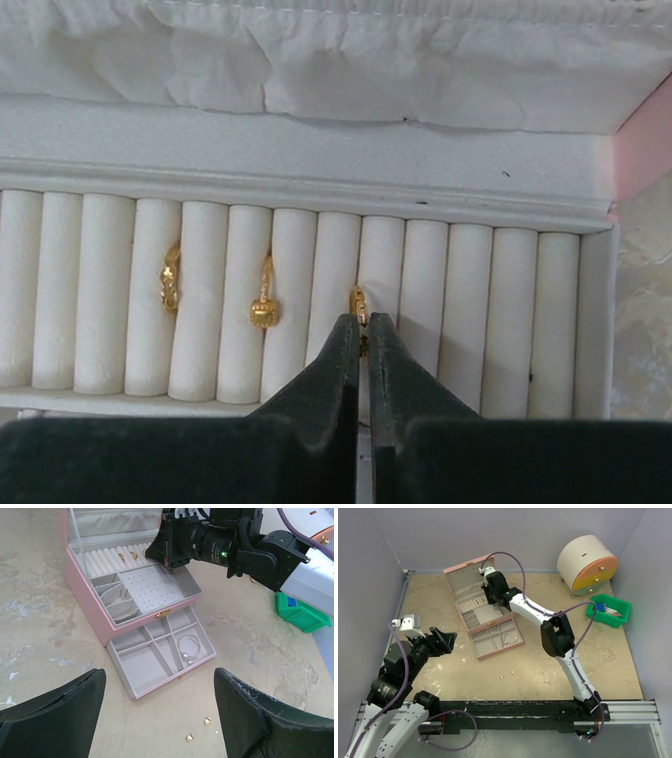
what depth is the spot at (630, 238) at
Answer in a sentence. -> The distance between the lens and the spot at (630, 238) is 0.21m.
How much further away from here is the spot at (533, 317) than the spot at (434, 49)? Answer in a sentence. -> The spot at (533, 317) is farther from the camera than the spot at (434, 49) by 0.04m.
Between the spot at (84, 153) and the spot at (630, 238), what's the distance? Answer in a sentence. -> The estimated distance from the spot at (630, 238) to the spot at (84, 153) is 0.21m.
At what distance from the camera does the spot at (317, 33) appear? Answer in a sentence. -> Judging by eye, the spot at (317, 33) is 0.11m from the camera.
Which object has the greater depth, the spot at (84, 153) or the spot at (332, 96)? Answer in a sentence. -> Seen from the camera, of the spot at (84, 153) and the spot at (332, 96) the further one is the spot at (84, 153).
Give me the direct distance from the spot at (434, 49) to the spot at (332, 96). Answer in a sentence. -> The spot at (434, 49) and the spot at (332, 96) sit about 0.03m from each other.
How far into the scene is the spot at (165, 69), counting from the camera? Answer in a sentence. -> The distance from the camera to the spot at (165, 69) is 0.13m.
